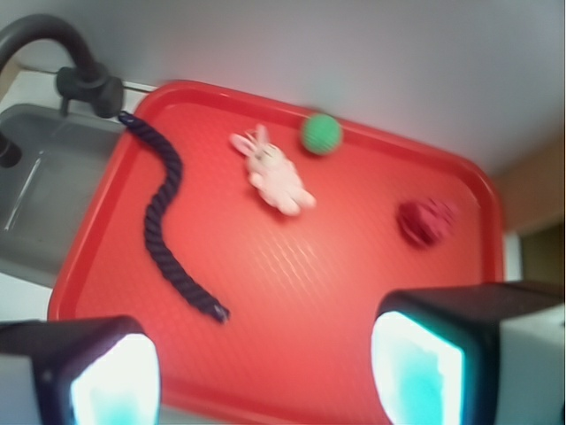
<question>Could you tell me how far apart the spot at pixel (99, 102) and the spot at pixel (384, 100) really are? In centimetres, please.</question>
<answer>28 cm</answer>
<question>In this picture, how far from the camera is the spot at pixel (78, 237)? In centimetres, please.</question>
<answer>25 cm</answer>
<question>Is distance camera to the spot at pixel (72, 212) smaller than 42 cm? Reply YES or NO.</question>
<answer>YES</answer>
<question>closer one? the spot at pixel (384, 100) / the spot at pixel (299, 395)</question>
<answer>The spot at pixel (299, 395)</answer>
